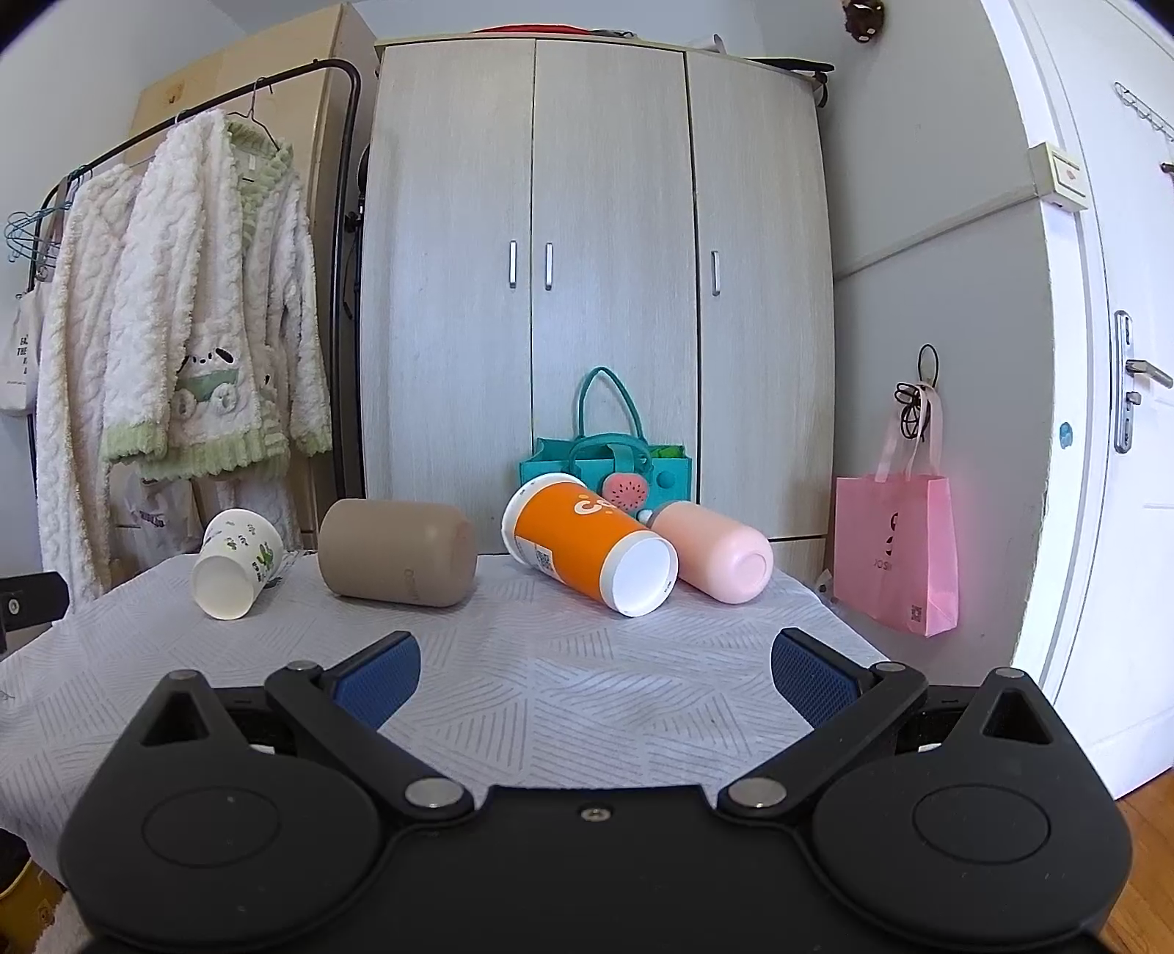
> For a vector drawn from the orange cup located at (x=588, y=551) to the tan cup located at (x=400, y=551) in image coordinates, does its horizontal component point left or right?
Left
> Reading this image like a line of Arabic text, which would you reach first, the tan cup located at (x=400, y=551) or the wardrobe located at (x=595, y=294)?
The wardrobe
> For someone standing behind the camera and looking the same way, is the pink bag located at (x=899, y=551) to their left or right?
Right
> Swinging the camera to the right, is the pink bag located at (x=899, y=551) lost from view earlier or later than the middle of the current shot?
Later
